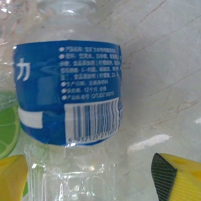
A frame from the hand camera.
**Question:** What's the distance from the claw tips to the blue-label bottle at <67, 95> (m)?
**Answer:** 0.043

